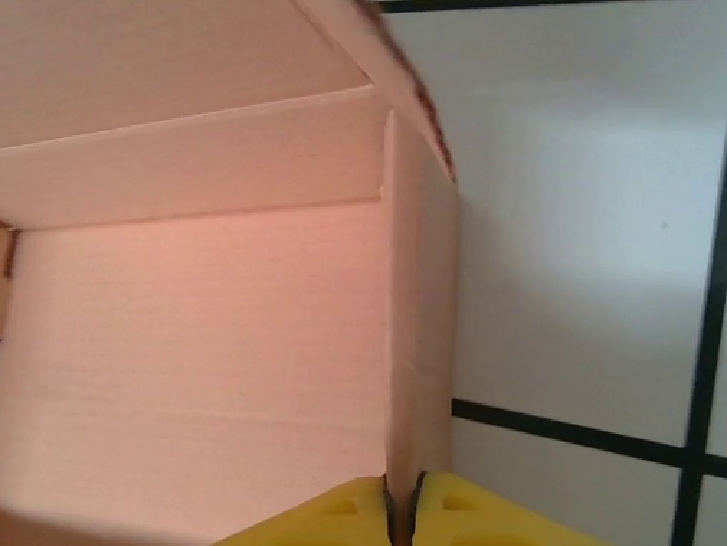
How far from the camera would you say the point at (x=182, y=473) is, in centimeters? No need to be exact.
14 centimeters
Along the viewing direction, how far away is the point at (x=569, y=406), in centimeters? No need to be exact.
11 centimeters
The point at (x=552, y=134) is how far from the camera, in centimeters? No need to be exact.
13 centimeters
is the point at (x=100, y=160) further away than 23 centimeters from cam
no
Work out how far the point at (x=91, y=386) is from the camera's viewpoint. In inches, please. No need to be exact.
6 inches
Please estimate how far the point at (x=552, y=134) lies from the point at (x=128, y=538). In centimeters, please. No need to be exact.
15 centimeters
